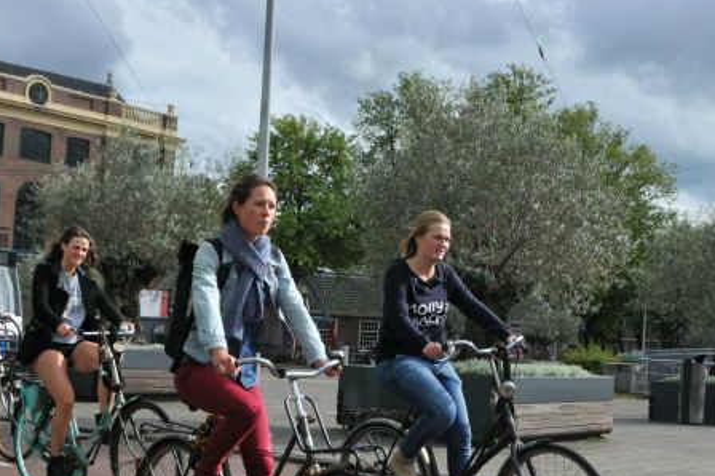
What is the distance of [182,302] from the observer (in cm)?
474

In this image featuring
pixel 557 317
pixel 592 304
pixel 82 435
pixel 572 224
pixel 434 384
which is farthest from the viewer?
pixel 557 317

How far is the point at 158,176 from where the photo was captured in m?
22.4

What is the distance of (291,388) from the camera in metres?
4.93

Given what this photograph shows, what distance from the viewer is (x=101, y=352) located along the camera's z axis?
7.63 m

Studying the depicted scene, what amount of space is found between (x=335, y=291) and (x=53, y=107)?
17.5 m

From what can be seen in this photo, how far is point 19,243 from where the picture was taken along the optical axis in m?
57.9

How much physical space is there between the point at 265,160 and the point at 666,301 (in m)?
13.4

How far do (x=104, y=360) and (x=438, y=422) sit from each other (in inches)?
122

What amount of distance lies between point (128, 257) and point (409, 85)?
7056 millimetres

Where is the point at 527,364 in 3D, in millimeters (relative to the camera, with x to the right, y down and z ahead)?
(2078, 1548, 13351)

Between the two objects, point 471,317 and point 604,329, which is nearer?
point 471,317

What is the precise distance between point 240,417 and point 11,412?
4.30 meters

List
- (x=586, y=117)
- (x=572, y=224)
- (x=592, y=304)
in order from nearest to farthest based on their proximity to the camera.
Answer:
(x=572, y=224) < (x=592, y=304) < (x=586, y=117)

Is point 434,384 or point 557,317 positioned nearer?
point 434,384

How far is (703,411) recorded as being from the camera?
57.1 feet

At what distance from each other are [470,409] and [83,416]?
15.9 feet

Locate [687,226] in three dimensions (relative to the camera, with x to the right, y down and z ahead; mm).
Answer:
(8094, -300, 26720)

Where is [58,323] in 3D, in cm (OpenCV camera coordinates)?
(-198, 57, 753)

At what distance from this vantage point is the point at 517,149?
1497 centimetres

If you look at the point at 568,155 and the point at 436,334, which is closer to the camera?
the point at 436,334

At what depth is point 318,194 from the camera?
46.3 meters

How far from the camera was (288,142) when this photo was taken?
46468mm
